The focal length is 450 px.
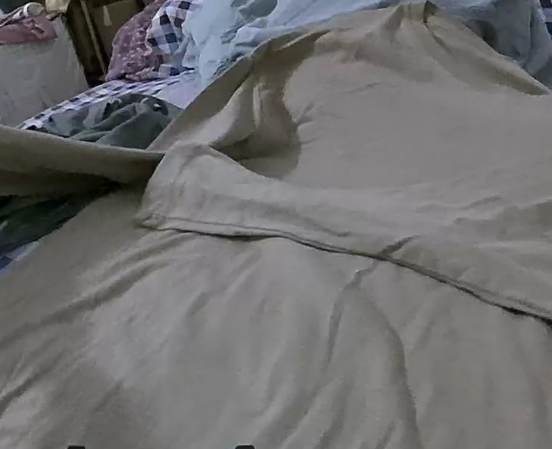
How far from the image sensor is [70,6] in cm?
133.3

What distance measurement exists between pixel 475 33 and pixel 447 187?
0.724ft

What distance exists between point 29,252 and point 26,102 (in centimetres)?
114.6

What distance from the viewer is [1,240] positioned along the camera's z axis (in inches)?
13.60

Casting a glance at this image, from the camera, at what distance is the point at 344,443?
0.157 meters

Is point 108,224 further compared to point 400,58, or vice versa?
point 400,58

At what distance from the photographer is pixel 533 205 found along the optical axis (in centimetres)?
25.9

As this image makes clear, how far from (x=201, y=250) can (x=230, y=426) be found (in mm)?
133

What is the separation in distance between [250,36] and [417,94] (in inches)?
10.00

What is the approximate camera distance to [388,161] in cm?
35.5

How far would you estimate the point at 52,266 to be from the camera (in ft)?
0.967

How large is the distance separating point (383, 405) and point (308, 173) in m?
0.230

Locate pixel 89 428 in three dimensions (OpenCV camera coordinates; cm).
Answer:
(-8.6, 9.4, 18.0)

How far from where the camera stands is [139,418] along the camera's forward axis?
18.2 centimetres

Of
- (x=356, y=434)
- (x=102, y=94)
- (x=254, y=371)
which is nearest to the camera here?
(x=356, y=434)

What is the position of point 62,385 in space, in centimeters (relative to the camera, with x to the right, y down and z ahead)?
(-11.0, 8.2, 20.3)

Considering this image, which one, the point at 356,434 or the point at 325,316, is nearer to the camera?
the point at 356,434

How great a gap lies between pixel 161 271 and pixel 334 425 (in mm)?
151

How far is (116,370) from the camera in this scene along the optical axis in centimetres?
20.7

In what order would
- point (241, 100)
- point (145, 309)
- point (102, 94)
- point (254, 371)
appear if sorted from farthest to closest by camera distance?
point (102, 94) > point (241, 100) > point (145, 309) > point (254, 371)

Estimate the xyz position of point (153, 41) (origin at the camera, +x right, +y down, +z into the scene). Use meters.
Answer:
(-0.261, -0.454, 0.997)

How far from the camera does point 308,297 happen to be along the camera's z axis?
0.757 feet

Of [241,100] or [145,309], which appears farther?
[241,100]
